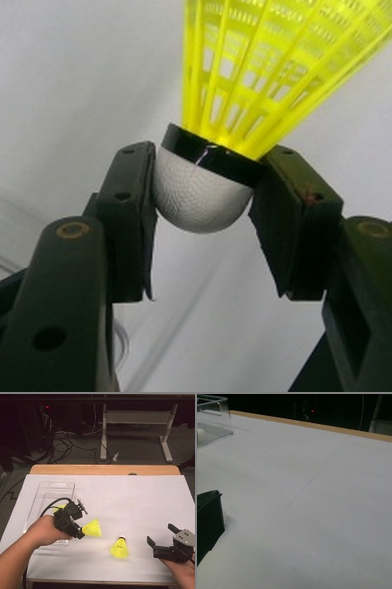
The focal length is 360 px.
Depth check: which is nearer the camera, the cork @ (x=200, y=191) or the spot at pixel (x=309, y=149)?
cork @ (x=200, y=191)
Depth check: which is nearer the camera, the spot at pixel (x=130, y=178) or the spot at pixel (x=144, y=25)?
spot at pixel (x=130, y=178)
Depth check: which is nearer the camera, the spot at pixel (x=52, y=30) or the spot at pixel (x=196, y=211)?
spot at pixel (x=196, y=211)
Depth check: which is nearer the camera, the spot at pixel (x=166, y=29) or the spot at pixel (x=295, y=206)?
spot at pixel (x=295, y=206)
what's the real distance the cork @ (x=200, y=191) to the spot at pixel (x=295, y=206)
Report lengths in metres. Leave out the unit.
0.025
